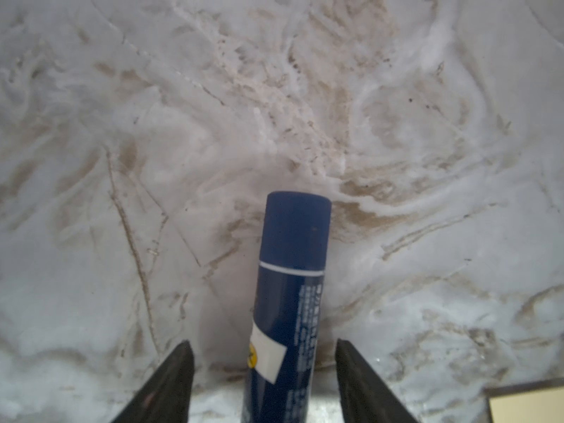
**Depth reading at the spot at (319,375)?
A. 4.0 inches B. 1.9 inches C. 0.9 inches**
A

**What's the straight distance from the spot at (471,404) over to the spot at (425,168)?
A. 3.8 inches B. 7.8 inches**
A

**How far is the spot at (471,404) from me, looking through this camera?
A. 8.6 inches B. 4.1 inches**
B

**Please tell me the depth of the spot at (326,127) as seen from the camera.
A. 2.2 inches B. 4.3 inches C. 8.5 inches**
B

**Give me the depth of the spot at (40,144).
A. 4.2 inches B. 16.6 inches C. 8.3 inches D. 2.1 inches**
A

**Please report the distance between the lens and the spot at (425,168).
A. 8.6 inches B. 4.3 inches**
B

